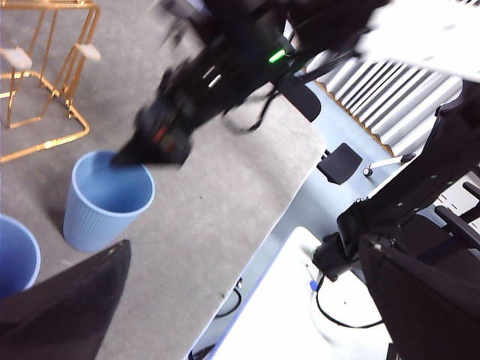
Q1. How far should you strafe to line up with the ribbed light-blue plastic cup at (109, 194)? [centimeters] No need to be exact. Spell it out.
A1. sixteen centimetres left

Q2. I need to center on the blue cup at (19, 247). Shift left or right?
A2. left

Q3. How much farther forward along the approach axis is the blue cup at (19, 247) than the fingertips? [centimeters] No need to be exact. Spell it out.
A3. fourteen centimetres

Q4. What distance is the ribbed light-blue plastic cup at (109, 194) from the camera at? [centimeters] No need to be exact. Spell it out.
A4. forty-one centimetres

